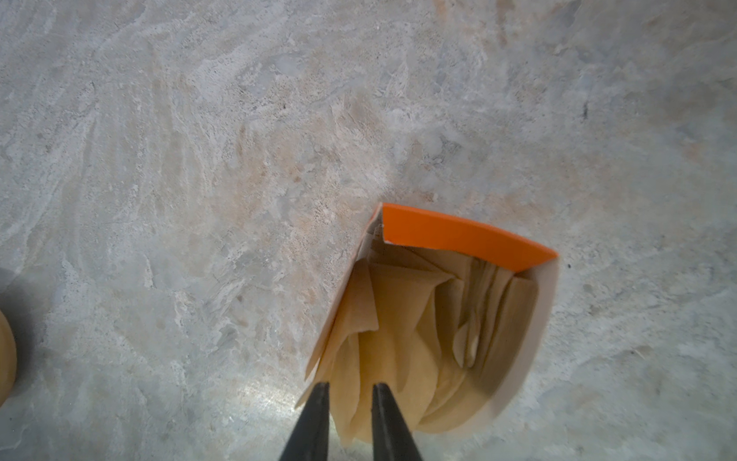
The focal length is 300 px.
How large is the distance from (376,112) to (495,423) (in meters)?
0.211

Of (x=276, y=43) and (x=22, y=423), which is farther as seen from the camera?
(x=22, y=423)

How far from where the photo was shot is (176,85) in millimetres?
222

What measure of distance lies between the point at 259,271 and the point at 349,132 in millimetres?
115

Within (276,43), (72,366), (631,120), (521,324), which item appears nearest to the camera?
(521,324)

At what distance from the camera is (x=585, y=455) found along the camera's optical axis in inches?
7.66

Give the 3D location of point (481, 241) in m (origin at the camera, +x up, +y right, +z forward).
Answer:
(-0.003, 0.034, 0.093)

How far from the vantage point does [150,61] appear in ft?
0.737

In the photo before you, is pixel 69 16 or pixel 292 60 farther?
pixel 69 16

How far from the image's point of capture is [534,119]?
196 mm

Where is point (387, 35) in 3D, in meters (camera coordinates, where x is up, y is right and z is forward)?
(0.126, 0.012, 0.205)

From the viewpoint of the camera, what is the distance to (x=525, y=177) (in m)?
0.196

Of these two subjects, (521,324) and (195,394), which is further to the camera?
(195,394)

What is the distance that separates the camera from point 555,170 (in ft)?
0.638

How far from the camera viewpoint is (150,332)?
22.7 centimetres

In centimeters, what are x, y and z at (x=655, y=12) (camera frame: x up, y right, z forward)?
(12.2, 17.1, 18.8)

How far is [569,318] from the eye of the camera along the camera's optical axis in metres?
0.195

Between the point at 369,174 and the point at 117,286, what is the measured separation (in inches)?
8.68

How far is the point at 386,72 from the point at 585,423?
249mm

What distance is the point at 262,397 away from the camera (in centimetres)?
21.7

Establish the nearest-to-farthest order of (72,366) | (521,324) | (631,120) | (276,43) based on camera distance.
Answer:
(521,324) → (631,120) → (276,43) → (72,366)

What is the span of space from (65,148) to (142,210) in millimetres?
90

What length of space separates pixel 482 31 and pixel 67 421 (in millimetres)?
432
